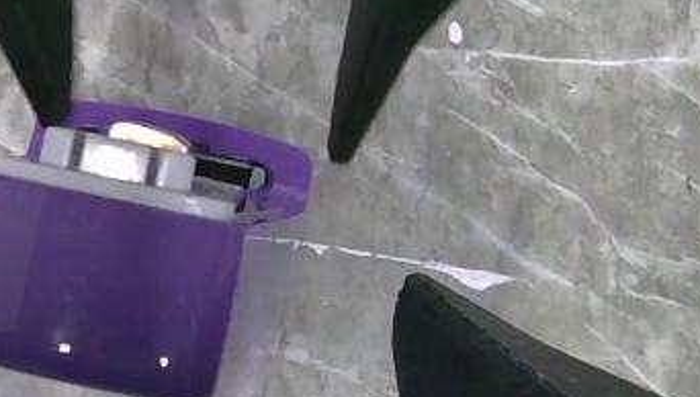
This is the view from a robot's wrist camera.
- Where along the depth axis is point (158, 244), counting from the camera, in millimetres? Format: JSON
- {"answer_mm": 113}
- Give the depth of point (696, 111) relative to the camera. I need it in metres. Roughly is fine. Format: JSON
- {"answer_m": 0.34}
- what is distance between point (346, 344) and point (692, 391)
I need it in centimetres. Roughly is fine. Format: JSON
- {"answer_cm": 12}
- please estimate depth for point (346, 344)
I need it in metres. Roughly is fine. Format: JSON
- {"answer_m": 0.31}
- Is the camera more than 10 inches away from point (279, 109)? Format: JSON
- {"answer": true}
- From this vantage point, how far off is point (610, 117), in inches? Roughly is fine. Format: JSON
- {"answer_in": 13}
